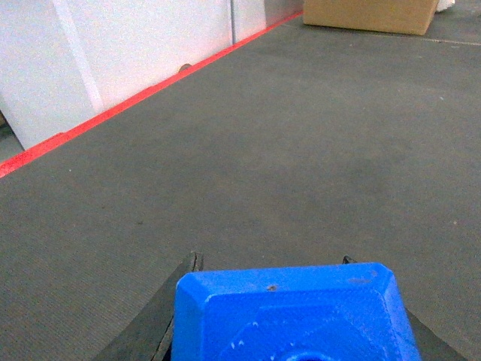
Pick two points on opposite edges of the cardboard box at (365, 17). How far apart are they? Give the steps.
Physical size ≈ 45.8 cm
Edges: (304, 17), (432, 17)
Size in the image = 432 - 304 = 128 px
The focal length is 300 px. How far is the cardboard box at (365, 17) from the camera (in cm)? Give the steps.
Distance from the camera = focal length · physical size / size in the image = 300 · 45.8 / 128 = 107.3 cm
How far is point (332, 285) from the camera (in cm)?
6.2
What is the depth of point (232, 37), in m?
1.070
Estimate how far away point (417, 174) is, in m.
0.467
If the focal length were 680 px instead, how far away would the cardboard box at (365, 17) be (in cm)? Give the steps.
Distance from the camera = focal length · physical size / size in the image = 680 · 45.8 / 128 = 243.3 cm
